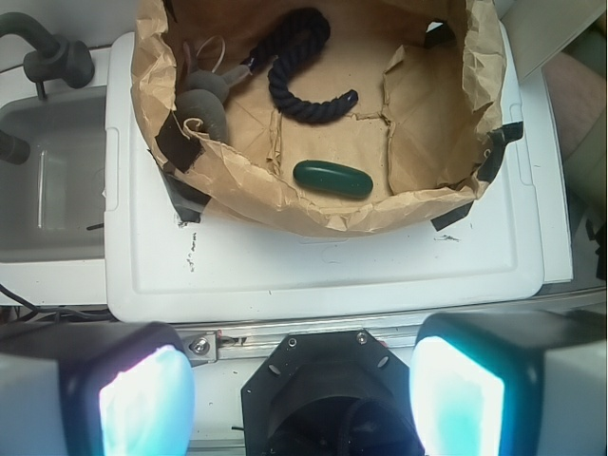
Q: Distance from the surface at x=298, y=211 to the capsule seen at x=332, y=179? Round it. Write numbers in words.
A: twelve centimetres
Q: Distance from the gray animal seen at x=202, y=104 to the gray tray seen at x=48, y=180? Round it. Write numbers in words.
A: nineteen centimetres
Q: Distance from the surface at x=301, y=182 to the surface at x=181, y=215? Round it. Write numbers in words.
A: eleven centimetres
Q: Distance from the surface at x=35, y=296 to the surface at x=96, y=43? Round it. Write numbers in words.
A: twenty-seven centimetres
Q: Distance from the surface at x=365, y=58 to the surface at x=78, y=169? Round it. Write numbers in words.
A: thirty-one centimetres
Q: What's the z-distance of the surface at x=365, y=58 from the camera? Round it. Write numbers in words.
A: thirty centimetres
